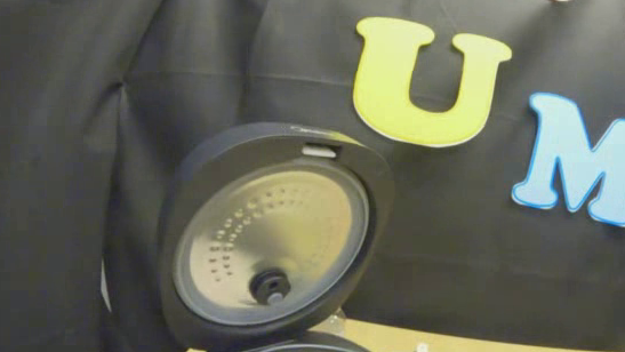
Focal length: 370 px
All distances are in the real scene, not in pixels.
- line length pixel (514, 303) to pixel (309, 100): 0.755 m
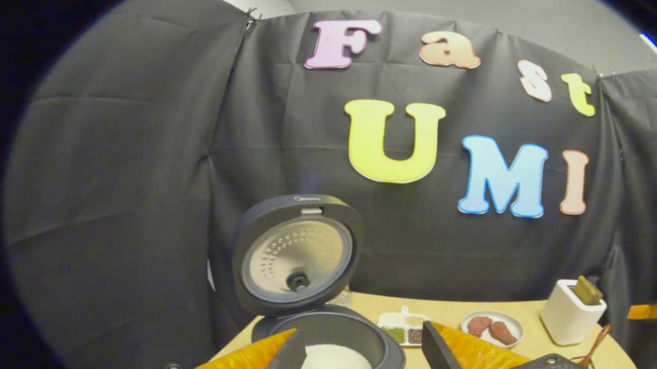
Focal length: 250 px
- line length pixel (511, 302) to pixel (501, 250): 0.274 m
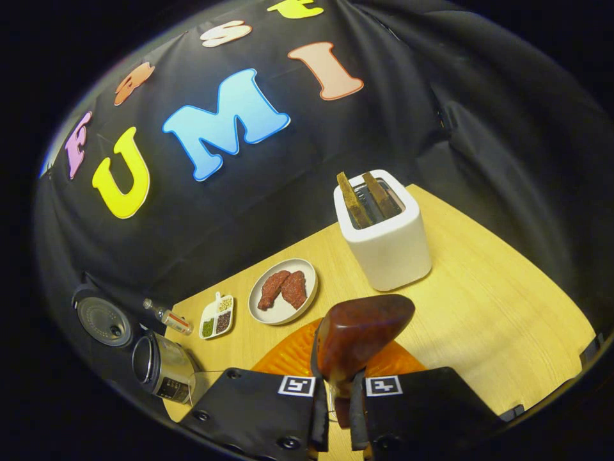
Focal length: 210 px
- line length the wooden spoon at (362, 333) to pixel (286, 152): 0.619 m
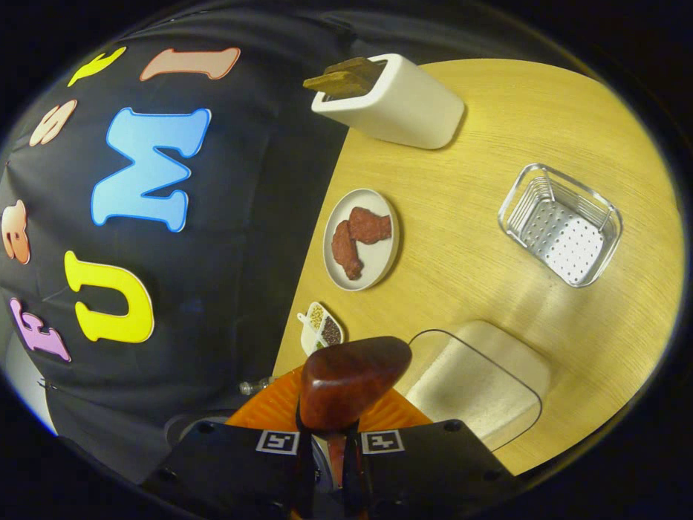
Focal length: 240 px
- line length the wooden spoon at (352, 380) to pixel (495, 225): 0.281 m
